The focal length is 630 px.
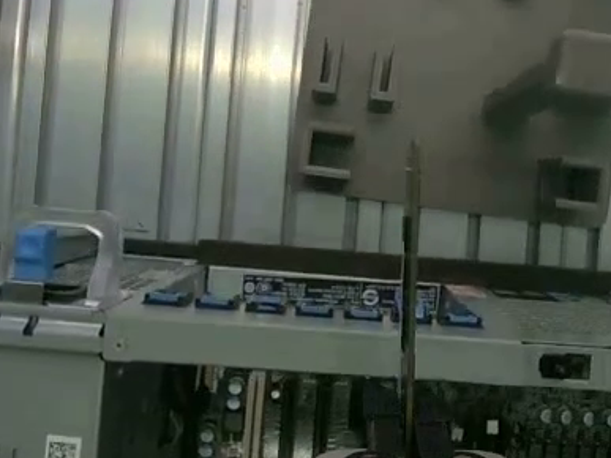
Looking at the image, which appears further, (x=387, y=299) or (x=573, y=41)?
(x=387, y=299)

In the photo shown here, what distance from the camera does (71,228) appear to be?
0.897 ft

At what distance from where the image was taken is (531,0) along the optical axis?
0.381 metres

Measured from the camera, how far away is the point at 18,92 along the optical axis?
1.349ft

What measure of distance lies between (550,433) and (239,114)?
0.914 feet

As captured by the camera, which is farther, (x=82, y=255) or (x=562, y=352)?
(x=82, y=255)

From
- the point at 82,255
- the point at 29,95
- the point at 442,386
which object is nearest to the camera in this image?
the point at 82,255

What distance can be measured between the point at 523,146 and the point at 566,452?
19.1 centimetres

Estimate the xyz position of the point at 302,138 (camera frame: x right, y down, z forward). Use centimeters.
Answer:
(-0.1, -5.8, 39.6)

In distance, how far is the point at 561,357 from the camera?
232mm

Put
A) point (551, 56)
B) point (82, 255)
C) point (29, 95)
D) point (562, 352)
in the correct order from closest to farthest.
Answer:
point (562, 352), point (551, 56), point (82, 255), point (29, 95)

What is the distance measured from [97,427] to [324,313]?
9.5cm

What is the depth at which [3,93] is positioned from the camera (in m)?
0.410

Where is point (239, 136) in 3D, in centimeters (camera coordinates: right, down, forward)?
(-4.2, -6.0, 40.4)

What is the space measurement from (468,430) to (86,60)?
1.091ft

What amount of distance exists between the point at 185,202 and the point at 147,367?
0.134 m

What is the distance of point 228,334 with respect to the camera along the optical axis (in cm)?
23.7

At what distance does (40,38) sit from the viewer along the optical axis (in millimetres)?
407

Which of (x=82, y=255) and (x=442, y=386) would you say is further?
(x=442, y=386)

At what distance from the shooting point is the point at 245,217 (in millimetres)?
406

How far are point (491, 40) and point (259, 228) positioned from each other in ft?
0.627

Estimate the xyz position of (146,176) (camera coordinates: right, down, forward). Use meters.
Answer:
(-0.101, -0.034, 0.408)

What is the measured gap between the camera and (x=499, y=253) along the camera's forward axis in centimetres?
39.8
